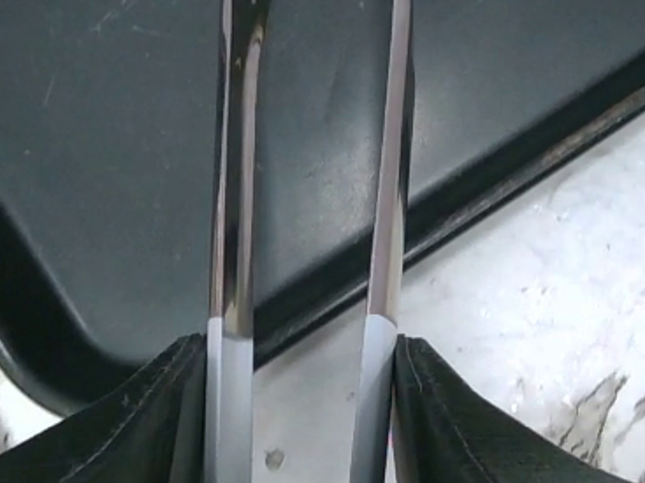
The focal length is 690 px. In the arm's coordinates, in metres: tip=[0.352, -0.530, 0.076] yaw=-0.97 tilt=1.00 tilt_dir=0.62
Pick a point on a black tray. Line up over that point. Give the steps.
Black tray: pixel (14, 48)
Going straight down, the gripper lands at: (316, 353)
Offset right in the picture ≈ -0.091 m
Offset up in the picture ≈ 0.093 m
Picture right, in the arm's axes = (cos(yaw), sin(yaw)) = (cos(-0.97), sin(-0.97)) = (0.565, -0.825)
Picture up, in the arm's axes = (-sin(yaw), cos(yaw)) = (0.825, 0.565)
Move = offset right × picture right + offset up × picture up = -0.091 × (0.565, -0.825) + 0.093 × (0.825, 0.565) = (0.025, 0.128) m
New position = tip + move = (0.352, -0.530) + (0.025, 0.128) = (0.377, -0.402) m
Length of the move = √(0.025² + 0.128²) = 0.130 m
Lined up before moving (within 0.02 m)? 0.130 ≥ 0.02, so no
